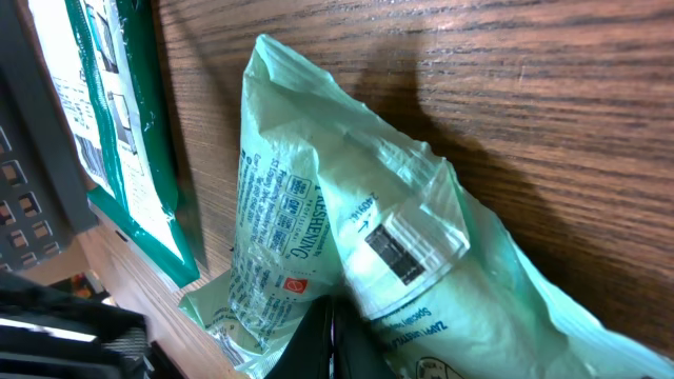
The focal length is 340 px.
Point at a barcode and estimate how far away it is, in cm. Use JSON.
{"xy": [403, 264], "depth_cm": 5.9}
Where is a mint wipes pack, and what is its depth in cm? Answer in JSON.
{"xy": [363, 225], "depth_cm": 6.2}
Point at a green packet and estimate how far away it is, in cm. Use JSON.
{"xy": [132, 177], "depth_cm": 18.8}
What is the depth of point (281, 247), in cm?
7.8
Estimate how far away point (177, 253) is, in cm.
19.3
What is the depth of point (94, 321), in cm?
10.8
